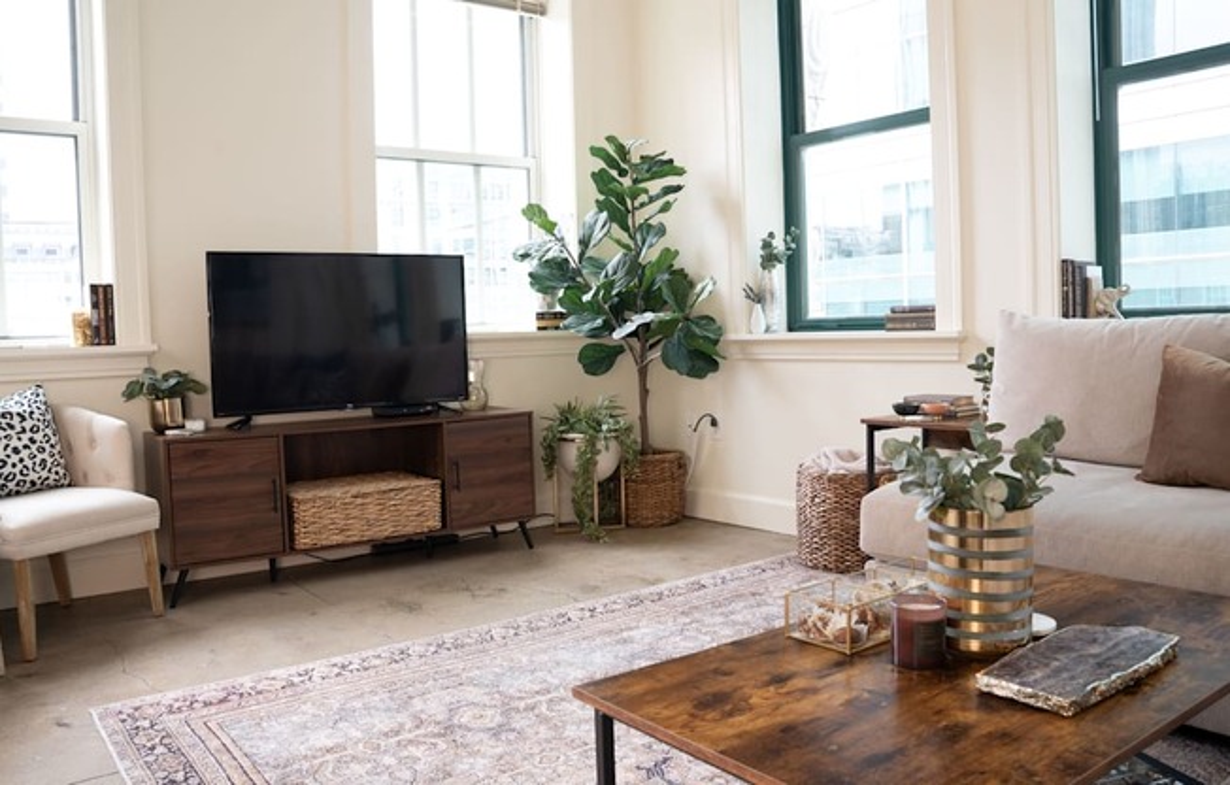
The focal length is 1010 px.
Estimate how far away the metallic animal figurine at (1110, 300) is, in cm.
361.5
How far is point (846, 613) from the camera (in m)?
1.76
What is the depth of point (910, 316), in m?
4.09
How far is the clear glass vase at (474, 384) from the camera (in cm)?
462.1
